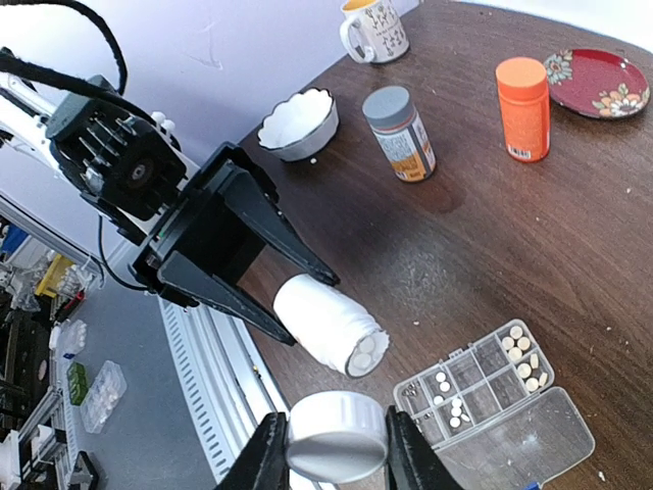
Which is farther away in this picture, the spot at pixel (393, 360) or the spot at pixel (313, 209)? spot at pixel (313, 209)
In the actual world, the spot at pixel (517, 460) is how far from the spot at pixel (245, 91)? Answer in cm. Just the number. 73.8
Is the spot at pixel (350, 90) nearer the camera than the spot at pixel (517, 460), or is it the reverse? spot at pixel (517, 460)
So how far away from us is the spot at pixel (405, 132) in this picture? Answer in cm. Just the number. 33.5
